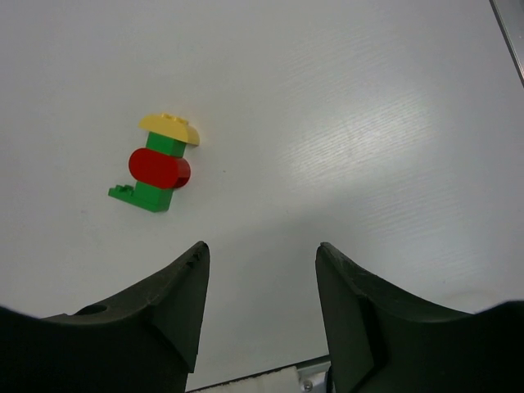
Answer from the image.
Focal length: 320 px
Can I get the width of the pale yellow rounded lego at [164, 124]? [cm] A rough figure will do. Approx. 2cm.
Determine the length of the pale yellow rounded lego at [164, 124]. [cm] A rough figure will do. Approx. 6cm.
Work out how far the pale yellow rounded lego at [164, 124] is from the camera's viewpoint. [cm] A rough figure will do. Approx. 34cm.
Estimate the camera's range to the green lego at [160, 143]. [cm] A rough figure will do. Approx. 34cm.
